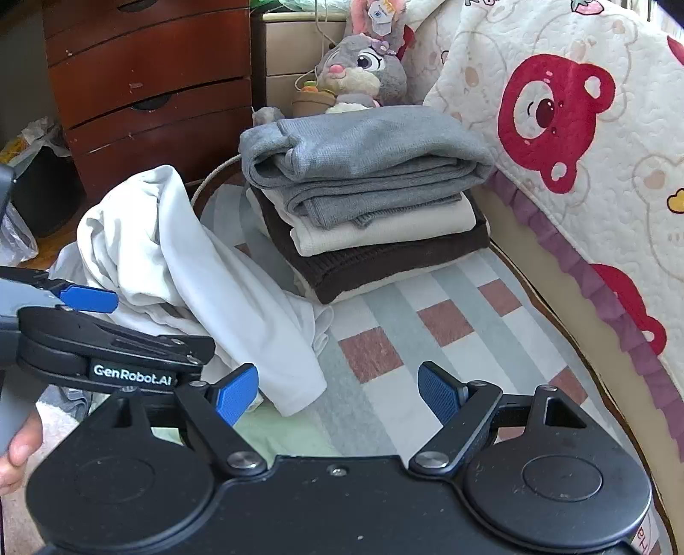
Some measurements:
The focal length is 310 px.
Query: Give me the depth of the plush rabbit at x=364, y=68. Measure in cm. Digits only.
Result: 54.1
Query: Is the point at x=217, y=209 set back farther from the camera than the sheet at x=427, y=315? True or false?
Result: True.
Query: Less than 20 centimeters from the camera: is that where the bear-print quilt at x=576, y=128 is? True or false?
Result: False.
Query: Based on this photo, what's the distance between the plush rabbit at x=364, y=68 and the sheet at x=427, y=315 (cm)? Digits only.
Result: 52.1
